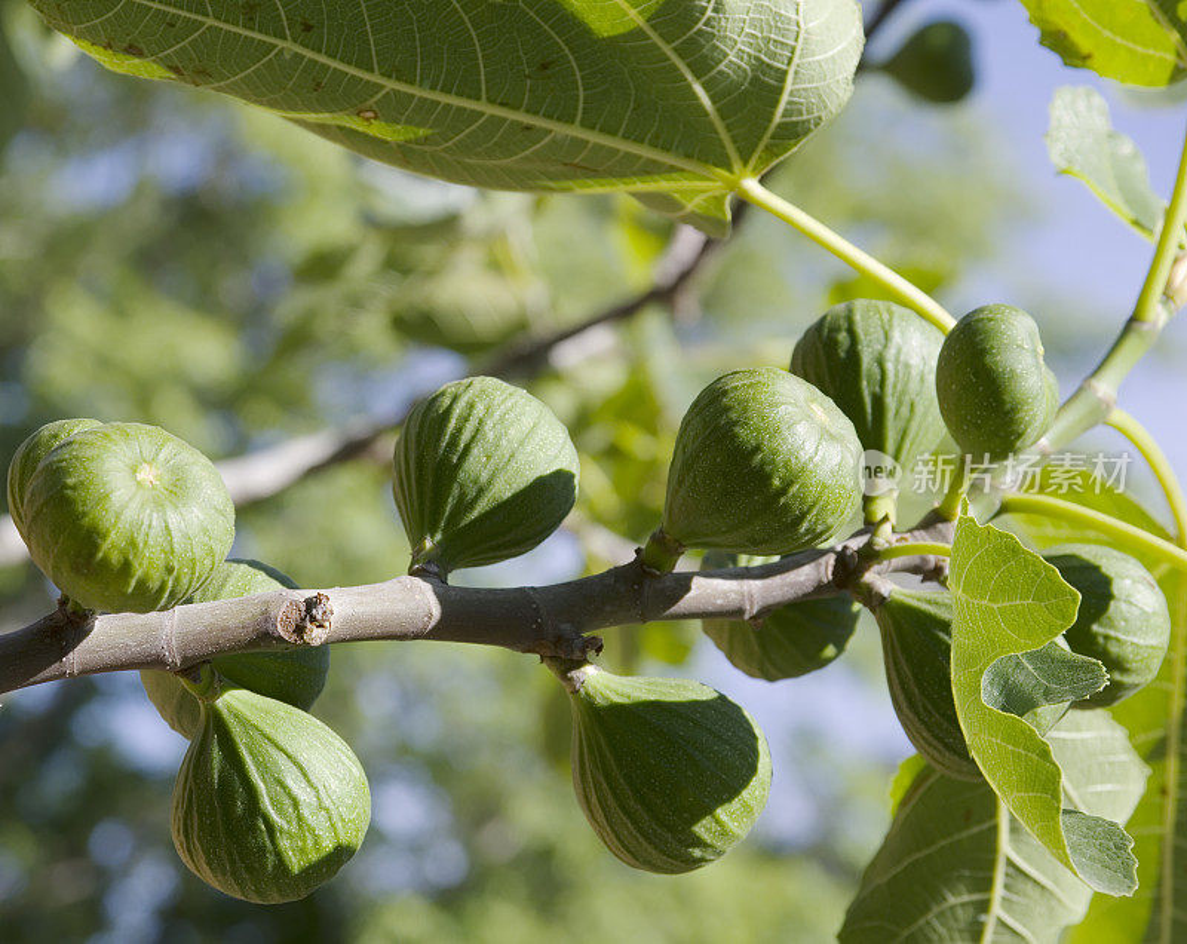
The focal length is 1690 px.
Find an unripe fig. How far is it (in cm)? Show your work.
Position in the image: (267, 800)
Endpoints: (235, 689), (296, 898)
Size in the image = sqrt((296 - 235)^2 + (898 - 689)^2) = 218 px
Physical size: about 4.6 cm
Depth = focal length * physical size / size in the image = 1690 * 4.6 / 218 = 35.7 cm
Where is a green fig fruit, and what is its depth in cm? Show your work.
Position in the image: (126, 518)
Endpoints: (24, 502), (233, 535)
Size in the image = sqrt((233 - 24)^2 + (535 - 502)^2) = 212 px
Physical size: about 4.1 cm
Depth = focal length * physical size / size in the image = 1690 * 4.1 / 212 = 32.7 cm
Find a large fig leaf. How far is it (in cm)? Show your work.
Position in the image: (1002, 738)
Endpoints: (966, 515), (1097, 889)
Size in the image = sqrt((1097 - 966)^2 + (889 - 515)^2) = 396 px
Physical size: about 7.9 cm
Depth = focal length * physical size / size in the image = 1690 * 7.9 / 396 = 33.7 cm
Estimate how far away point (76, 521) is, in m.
0.321
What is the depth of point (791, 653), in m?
0.438
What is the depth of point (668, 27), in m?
0.397
